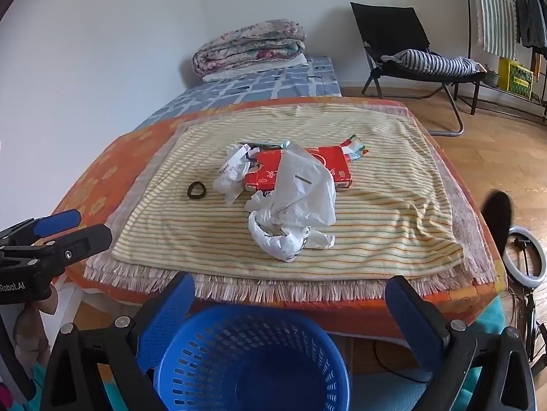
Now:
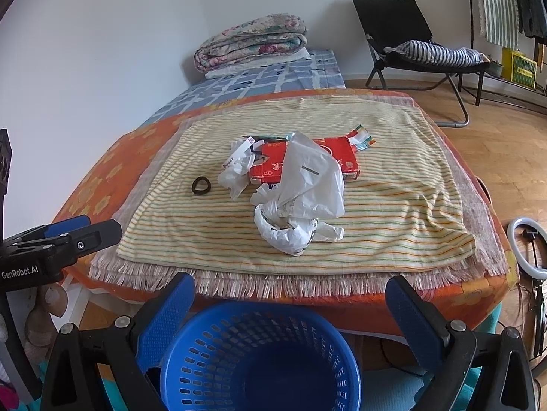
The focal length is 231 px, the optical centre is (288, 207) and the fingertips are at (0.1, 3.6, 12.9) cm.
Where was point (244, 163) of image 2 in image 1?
[239, 170]
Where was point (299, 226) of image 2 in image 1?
[292, 234]
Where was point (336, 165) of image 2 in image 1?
[328, 175]
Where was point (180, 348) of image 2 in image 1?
[174, 350]
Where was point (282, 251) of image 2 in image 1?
[275, 257]
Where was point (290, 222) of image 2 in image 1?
[283, 229]
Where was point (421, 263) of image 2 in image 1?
[410, 271]
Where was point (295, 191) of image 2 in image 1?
[289, 200]
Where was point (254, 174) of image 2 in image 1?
[249, 181]
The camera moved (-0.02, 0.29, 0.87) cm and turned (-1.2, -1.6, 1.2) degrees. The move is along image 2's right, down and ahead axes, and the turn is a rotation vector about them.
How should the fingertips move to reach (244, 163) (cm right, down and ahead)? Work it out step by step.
Match in image 1: (239, 170)
Lens distortion: small
Without the rotation = (239, 170) rotated by (1.2, 1.6, -1.2) degrees = (245, 166)
Disparity in y = 166 − 163 = 3 px, too small to triangulate
Estimated depth ≈ 34.0 cm
Right of the camera ≈ -6.6 cm
Down from the camera ≈ -6.6 cm
Offset = (right, down, depth) − fingertips = (-6.6, -6.6, 34.0) − (0.1, 3.6, 12.9) = (-6.7, -10.2, 21.1) cm
If I closed now, would that point be between the fingertips? no
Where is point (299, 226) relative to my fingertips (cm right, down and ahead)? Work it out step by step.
Match in image 1: (292, 234)
Lens distortion: small
Without the rotation = (292, 234) rotated by (1.2, 1.6, -1.2) degrees = (299, 229)
Disparity in y = 229 − 226 = 3 px, too small to triangulate
Estimated depth ≈ 23.8 cm
Right of the camera = (x − centre x) × depth ÷ focal length = (299 − 288) × 23.8 ÷ 231 = 1.1 cm
Down from the camera = (y − centre y) × depth ÷ focal length = (226 − 207) × 23.8 ÷ 231 = 2.0 cm
Offset = (right, down, depth) − fingertips = (1.1, 2.0, 23.8) − (0.1, 3.6, 12.9) = (1.0, -1.6, 10.9) cm
If I closed now, would that point be between the fingertips? no
